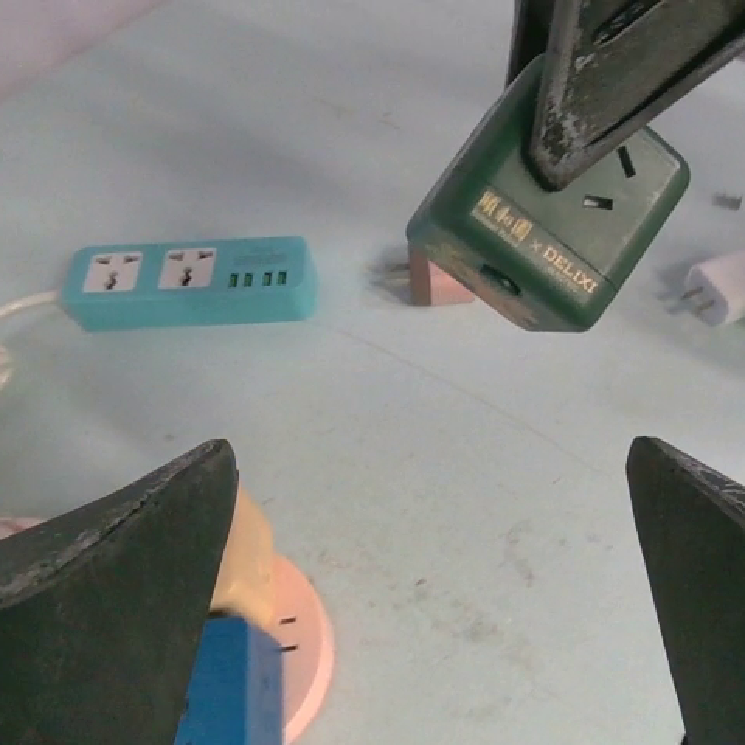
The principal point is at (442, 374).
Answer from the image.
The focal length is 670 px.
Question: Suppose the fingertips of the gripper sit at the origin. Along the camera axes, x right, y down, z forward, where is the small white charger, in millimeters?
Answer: (188, -76, 278)

